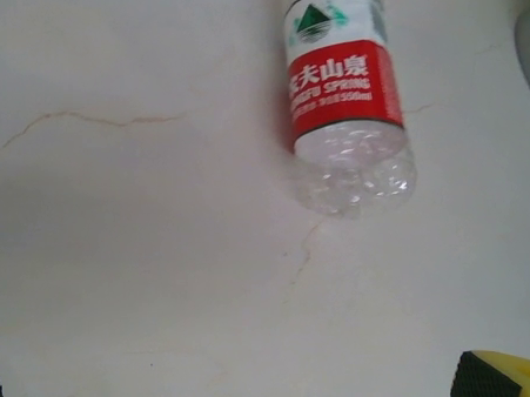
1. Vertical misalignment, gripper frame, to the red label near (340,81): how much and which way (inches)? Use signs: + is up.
0.9
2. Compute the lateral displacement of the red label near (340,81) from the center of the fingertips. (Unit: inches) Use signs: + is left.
-2.6
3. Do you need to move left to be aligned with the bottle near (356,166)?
Nope.
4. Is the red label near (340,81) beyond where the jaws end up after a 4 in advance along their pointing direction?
Yep.
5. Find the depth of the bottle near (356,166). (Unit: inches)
9.5
